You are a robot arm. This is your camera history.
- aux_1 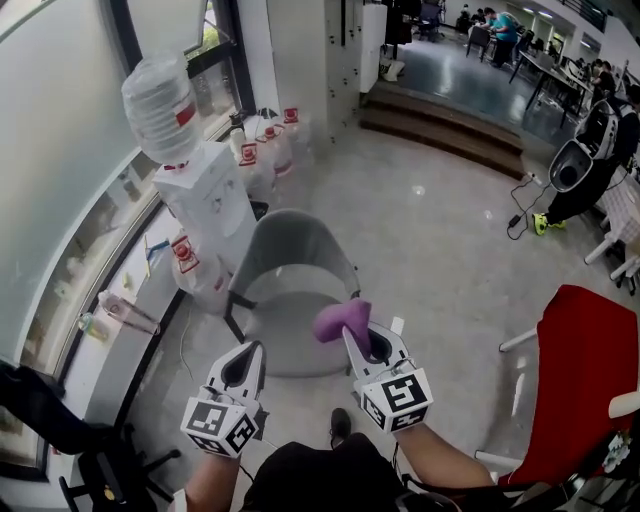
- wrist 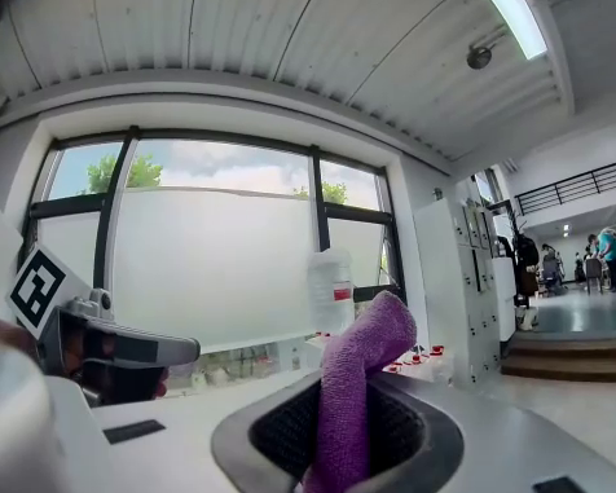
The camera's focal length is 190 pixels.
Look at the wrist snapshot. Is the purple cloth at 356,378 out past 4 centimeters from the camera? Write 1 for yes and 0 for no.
1

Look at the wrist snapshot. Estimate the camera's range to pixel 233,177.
164 centimeters

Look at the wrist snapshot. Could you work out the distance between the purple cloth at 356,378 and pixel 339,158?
231 centimeters

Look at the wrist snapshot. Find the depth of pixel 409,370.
115 centimeters

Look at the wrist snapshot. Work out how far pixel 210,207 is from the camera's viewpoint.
152 centimeters

